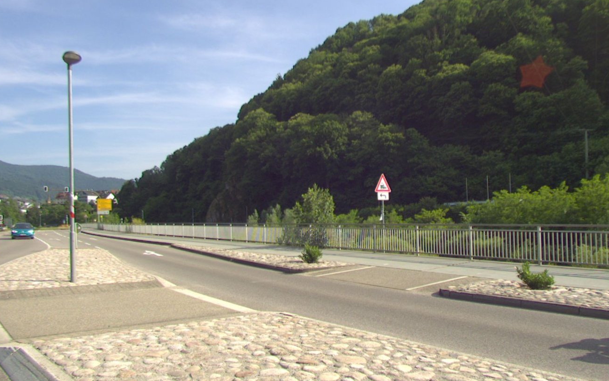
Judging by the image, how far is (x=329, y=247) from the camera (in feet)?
74.8

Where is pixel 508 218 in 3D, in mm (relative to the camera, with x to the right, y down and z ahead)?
(22671, 2970, 50811)

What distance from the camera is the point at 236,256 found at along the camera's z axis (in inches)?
839

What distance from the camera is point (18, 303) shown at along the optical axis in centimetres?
890

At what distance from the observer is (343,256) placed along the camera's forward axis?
19298 millimetres

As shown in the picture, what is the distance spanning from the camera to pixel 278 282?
12546 millimetres

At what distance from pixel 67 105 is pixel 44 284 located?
4005mm

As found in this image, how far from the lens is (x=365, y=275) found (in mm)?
13693

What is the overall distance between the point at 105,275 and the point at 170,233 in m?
30.0

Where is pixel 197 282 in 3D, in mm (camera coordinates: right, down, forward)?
(-2866, 2398, 12627)

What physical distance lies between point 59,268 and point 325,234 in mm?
13089

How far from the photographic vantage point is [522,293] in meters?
9.12

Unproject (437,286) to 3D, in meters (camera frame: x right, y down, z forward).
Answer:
(3.26, 2.28, 11.16)

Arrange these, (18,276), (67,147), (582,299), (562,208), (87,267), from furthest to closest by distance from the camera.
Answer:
(562,208) > (87,267) > (18,276) > (67,147) > (582,299)

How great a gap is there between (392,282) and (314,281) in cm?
214

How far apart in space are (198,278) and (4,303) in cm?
534

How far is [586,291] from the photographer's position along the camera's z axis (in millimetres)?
9738

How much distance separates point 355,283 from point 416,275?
6.51ft

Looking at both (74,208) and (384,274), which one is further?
(384,274)

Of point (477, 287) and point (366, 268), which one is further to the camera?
point (366, 268)

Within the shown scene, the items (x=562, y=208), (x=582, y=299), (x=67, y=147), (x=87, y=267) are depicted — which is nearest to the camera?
(x=582, y=299)

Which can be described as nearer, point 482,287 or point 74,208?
point 482,287

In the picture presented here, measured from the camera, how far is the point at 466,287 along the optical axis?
10.2 meters
